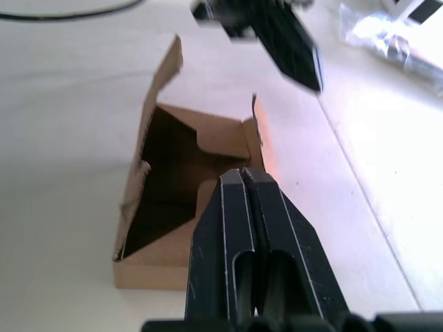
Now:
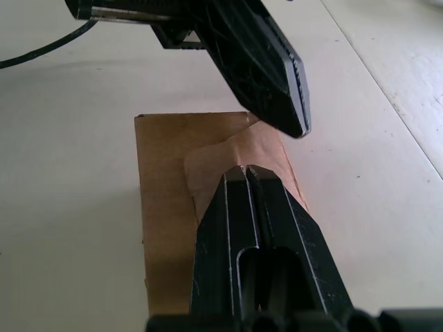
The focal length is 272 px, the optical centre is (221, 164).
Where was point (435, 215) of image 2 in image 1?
[350, 216]
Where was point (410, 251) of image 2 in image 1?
[326, 240]
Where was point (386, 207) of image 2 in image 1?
[314, 207]
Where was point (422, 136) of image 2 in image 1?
[353, 158]
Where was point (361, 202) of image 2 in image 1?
[295, 201]
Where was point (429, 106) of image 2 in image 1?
[362, 135]
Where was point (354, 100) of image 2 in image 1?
[303, 123]
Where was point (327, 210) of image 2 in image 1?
hidden
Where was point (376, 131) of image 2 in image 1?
[317, 149]
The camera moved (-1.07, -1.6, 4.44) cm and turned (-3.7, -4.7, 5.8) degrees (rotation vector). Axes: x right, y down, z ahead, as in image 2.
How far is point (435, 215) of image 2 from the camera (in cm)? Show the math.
Match in image 1: (350, 216)
Lens distortion: small
Without the rotation = (350, 216) rotated by (3.7, 4.7, -5.8) degrees = (381, 185)
Disparity in x = 381 − 435 = -54 px
Pixels from centre = 381 − 221 = 160 px
Depth = (focal length × move right − pixels from centre × move ahead) / disparity = (272 × (-1.07) − 160 × 4.44) / (-54) = (-291.04 − 710.4) / (-54) = -1001.44 / (-54) = 18.5 cm
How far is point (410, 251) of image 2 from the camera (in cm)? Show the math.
Match in image 1: (326, 240)
Lens distortion: small
Without the rotation = (326, 240) rotated by (3.7, 4.7, -5.8) degrees = (357, 212)
Disparity in x = 357 − 410 = -53 px
Pixels from centre = 357 − 221 = 136 px
Depth = (focal length × move right − pixels from centre × move ahead) / disparity = (272 × (-1.07) − 136 × 4.44) / (-53) = (-291.04 − 603.84) / (-53) = -894.88 / (-53) = 16.9 cm
